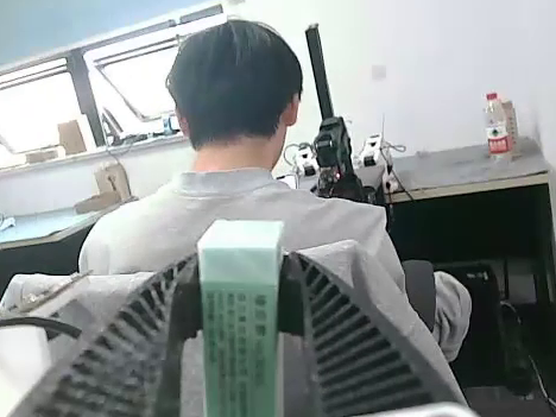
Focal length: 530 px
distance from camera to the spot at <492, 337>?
166.7 cm
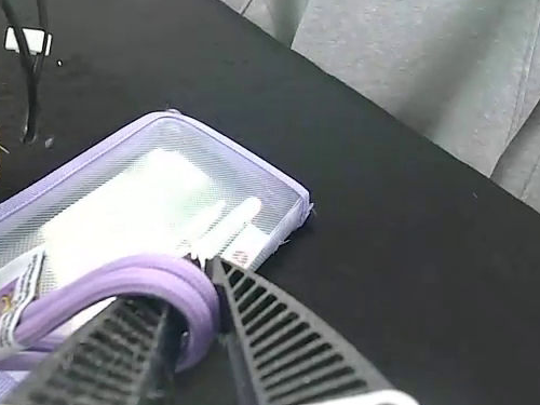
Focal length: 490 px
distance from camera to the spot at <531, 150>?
51.6 cm
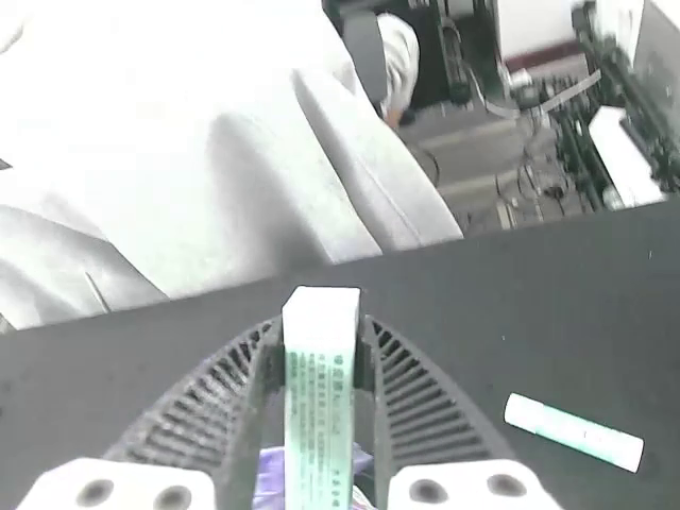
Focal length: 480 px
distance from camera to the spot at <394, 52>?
99.8 cm
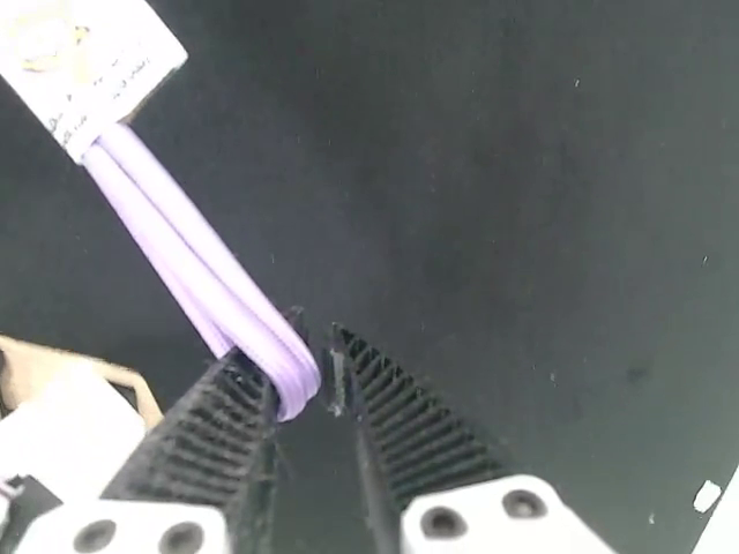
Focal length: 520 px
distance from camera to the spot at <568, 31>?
27.3 cm
